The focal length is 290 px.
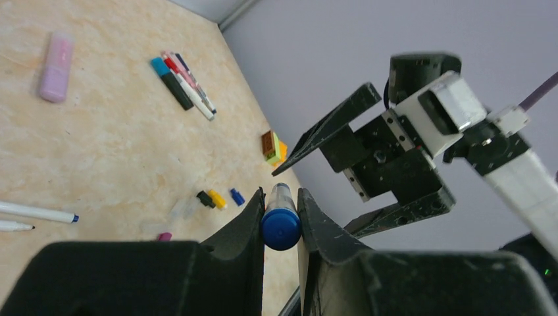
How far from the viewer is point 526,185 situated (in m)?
0.32

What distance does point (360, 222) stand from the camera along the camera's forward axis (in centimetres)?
28.5

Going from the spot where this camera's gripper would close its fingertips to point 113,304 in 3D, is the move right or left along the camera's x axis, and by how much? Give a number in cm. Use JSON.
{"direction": "left", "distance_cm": 1.9}

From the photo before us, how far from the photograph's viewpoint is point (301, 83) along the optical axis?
2.673ft

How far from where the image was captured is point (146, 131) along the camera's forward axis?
43.1 cm

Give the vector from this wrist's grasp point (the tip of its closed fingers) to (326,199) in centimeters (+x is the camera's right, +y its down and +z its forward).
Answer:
(12.5, 10.0, 67.7)

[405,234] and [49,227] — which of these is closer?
[49,227]

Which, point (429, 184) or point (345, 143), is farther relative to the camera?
point (345, 143)

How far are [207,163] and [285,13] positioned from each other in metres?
0.54

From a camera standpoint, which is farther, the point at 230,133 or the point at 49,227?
the point at 230,133

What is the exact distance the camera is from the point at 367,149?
289 millimetres

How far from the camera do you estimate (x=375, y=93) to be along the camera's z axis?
0.25 meters

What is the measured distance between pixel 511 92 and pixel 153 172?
743 mm

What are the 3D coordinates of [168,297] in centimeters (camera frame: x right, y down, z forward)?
(-1.3, 1.6, 3.1)

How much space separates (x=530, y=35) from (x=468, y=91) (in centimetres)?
57.8

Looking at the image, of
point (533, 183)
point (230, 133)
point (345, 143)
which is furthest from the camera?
point (230, 133)

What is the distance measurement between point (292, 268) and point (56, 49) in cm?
52.0

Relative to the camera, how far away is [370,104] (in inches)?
10.02

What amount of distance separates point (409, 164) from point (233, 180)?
358 mm

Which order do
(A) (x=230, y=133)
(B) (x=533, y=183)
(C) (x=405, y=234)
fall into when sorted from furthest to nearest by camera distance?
1. (C) (x=405, y=234)
2. (A) (x=230, y=133)
3. (B) (x=533, y=183)

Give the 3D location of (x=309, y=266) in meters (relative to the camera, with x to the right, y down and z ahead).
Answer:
(0.007, 0.030, 0.079)

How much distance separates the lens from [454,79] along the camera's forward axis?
221mm

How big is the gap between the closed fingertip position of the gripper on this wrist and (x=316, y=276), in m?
0.08

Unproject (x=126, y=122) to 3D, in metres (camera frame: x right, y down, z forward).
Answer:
(-0.227, -0.052, 0.407)

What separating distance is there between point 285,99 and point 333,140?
561mm

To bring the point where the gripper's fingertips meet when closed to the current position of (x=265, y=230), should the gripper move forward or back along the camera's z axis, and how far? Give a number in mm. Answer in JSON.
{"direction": "back", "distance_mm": 46}

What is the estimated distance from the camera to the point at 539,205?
0.33 m
